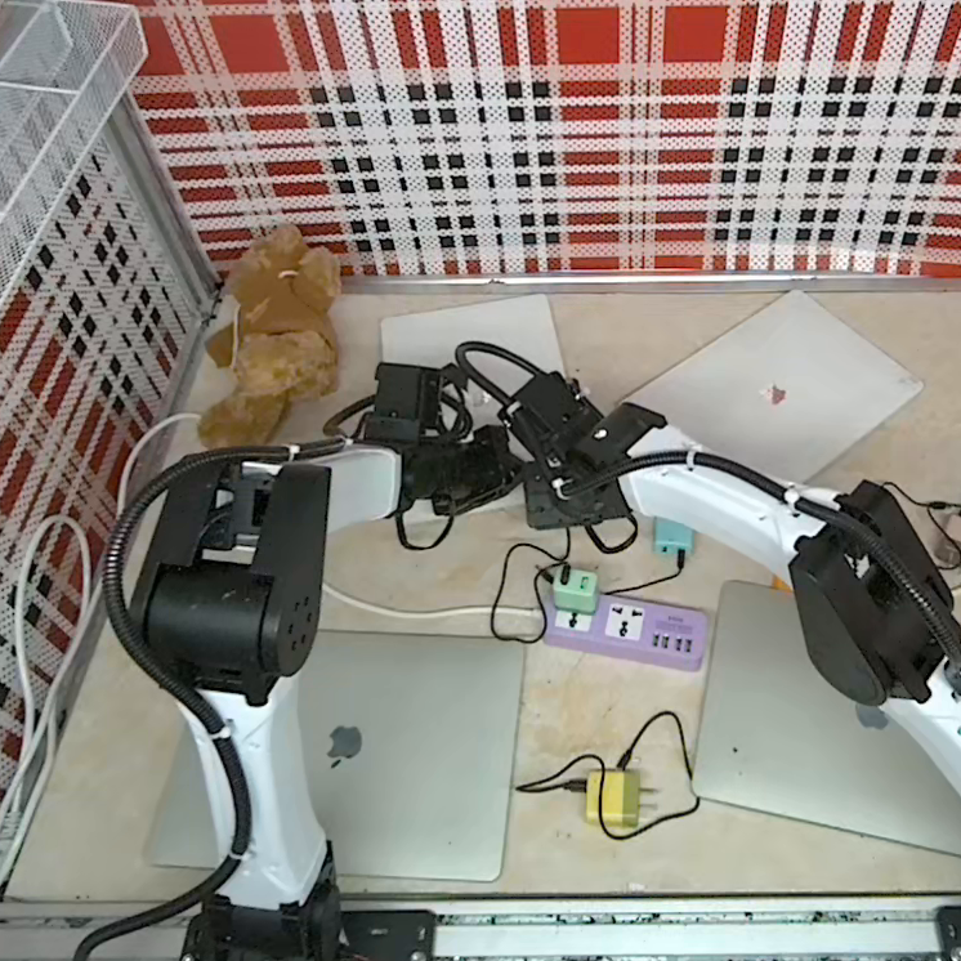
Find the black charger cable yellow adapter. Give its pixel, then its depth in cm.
(616, 804), 80.6 cm
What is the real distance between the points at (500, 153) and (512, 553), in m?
0.492
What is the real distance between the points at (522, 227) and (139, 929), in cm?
85.2
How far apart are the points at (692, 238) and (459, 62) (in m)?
0.397
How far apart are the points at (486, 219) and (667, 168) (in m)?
0.245
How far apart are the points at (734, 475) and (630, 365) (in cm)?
47.8
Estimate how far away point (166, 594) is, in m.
0.545
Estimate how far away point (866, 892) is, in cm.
79.3
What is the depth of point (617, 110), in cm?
109.3
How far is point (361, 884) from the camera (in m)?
0.788
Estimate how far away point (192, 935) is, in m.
0.761
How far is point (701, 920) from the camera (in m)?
0.784
